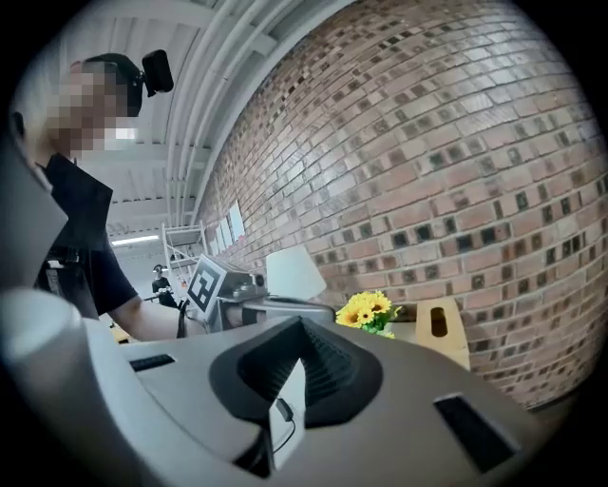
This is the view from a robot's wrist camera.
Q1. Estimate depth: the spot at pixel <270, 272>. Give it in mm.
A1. 458 mm or so.

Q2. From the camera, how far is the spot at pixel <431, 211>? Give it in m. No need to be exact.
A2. Somewhere near 0.32 m.

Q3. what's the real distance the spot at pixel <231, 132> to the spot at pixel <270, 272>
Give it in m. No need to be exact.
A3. Looks like 1.38 m.

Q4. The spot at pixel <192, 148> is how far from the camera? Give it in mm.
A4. It's about 1237 mm away.

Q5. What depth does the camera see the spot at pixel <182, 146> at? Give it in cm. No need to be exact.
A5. About 129 cm from the camera.

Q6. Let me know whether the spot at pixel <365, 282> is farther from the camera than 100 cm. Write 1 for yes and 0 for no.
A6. 0

